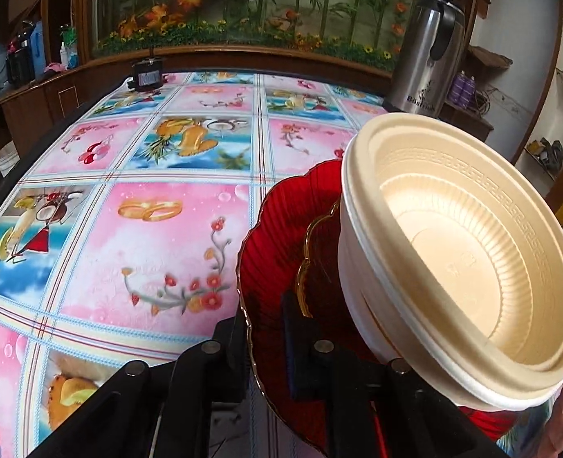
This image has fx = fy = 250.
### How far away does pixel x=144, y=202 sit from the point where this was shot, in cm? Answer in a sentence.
The estimated depth of pixel x=144, y=202 from the camera is 18.1 cm.

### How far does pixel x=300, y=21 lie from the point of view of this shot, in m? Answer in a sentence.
From the viewpoint of this photo, pixel x=300, y=21 is 0.920 m away.

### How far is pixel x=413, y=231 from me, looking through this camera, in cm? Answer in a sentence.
The camera sees pixel x=413, y=231 at a depth of 14.5 cm.

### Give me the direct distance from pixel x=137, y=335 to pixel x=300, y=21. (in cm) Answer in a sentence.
The segment joining pixel x=137, y=335 and pixel x=300, y=21 has a length of 135.3 cm.

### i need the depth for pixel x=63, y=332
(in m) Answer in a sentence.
In this image, the depth of pixel x=63, y=332 is roughly 0.100 m.

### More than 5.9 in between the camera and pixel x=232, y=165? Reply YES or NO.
YES.

